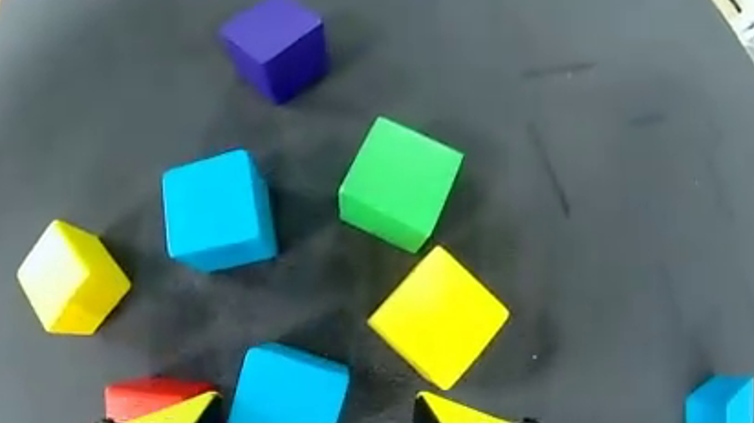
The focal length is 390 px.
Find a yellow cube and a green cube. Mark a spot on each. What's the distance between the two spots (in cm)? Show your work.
Yellow cube: at (441, 315), depth ≈ 10.2 cm
Green cube: at (403, 184), depth ≈ 11.1 cm
Difference across the image ≈ 3.9 cm
Depth difference = 11.1 - 10.2 = 0.9 cm
Total distance = sqrt(difference across the image^2 + depth difference^2) = sqrt(3.9^2 + 0.9^2) = 4.0 cm
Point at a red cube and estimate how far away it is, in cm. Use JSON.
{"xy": [147, 392], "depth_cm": 10.3}
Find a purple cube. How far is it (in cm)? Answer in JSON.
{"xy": [275, 44], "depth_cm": 12.5}
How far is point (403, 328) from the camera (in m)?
0.102
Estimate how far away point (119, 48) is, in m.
0.167
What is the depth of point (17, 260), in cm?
14.8
